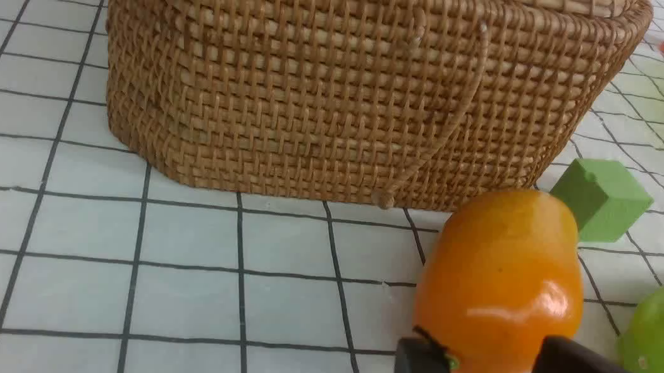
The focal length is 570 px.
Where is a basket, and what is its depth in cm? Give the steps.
Location: (404, 103)
Edges: (107, 104), (590, 104)
Apparent size = 590 - 107 = 483 px
Real size ≈ 25.2 cm
Distance from the camera = focal length · real size / apparent size = 570 · 25.2 / 483 = 29.7 cm
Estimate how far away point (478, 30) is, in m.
0.254
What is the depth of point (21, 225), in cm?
26.9
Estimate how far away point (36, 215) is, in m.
0.275
